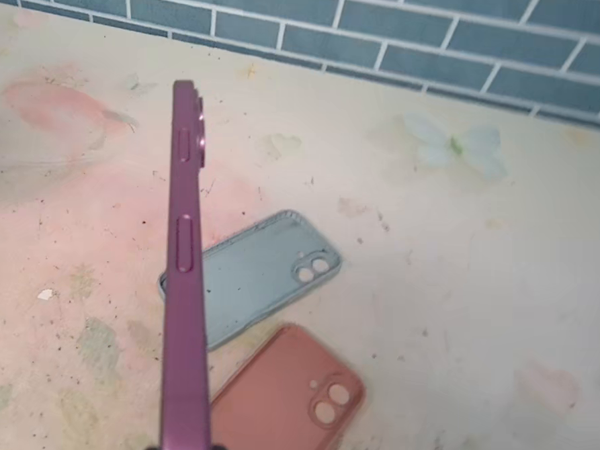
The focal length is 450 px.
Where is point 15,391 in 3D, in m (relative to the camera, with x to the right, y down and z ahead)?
(-0.199, 0.112, 0.286)

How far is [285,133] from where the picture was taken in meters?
0.52

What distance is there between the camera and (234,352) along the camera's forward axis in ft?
1.15

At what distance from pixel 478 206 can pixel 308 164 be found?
0.17 meters

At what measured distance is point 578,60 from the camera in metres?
0.59

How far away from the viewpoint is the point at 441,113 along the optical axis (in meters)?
0.61

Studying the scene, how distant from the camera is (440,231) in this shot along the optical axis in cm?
47.9

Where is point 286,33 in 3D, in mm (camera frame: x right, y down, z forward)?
(-20, -230, 592)

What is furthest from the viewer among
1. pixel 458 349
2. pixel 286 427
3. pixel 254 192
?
pixel 254 192

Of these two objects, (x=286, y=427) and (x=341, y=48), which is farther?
(x=341, y=48)

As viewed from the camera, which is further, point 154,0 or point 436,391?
point 154,0

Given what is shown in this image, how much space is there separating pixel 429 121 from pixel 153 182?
1.105 ft

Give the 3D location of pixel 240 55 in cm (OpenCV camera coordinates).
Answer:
(-8.2, -21.5, 61.0)

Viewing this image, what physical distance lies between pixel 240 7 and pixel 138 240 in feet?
1.11

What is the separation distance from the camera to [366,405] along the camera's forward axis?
0.35m

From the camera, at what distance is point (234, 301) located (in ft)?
1.22

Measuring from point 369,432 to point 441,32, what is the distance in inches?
16.86

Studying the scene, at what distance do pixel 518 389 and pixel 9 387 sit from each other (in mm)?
372

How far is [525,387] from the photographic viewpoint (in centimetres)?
39.6

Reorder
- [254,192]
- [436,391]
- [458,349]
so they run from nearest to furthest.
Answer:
[436,391], [458,349], [254,192]

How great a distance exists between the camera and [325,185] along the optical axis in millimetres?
484

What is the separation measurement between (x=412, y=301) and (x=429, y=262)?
0.150ft

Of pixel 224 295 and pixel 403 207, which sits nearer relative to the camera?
pixel 224 295
